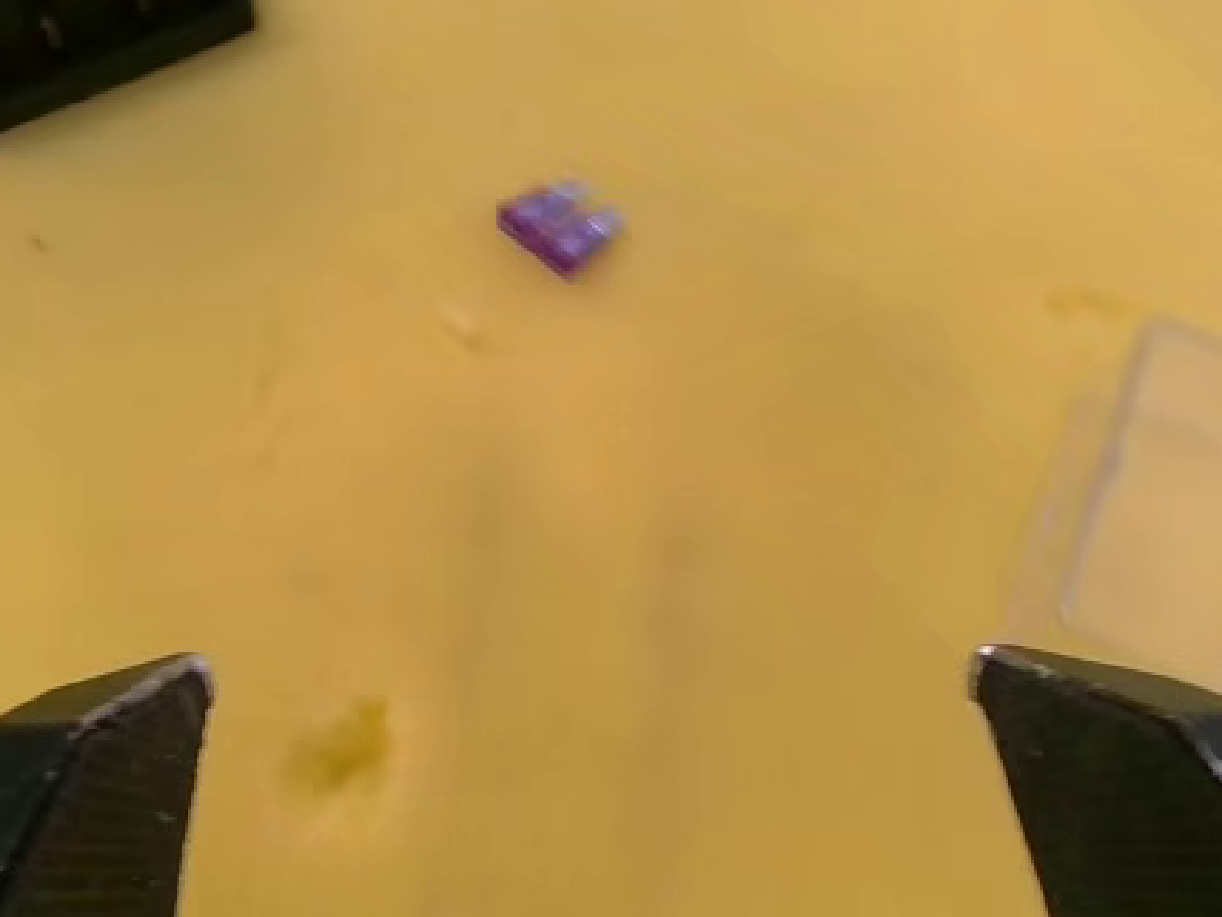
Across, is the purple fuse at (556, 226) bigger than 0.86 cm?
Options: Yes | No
Yes

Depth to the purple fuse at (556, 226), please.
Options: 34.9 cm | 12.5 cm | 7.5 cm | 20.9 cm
20.9 cm

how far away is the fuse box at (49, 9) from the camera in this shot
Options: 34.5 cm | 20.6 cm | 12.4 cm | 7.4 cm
20.6 cm

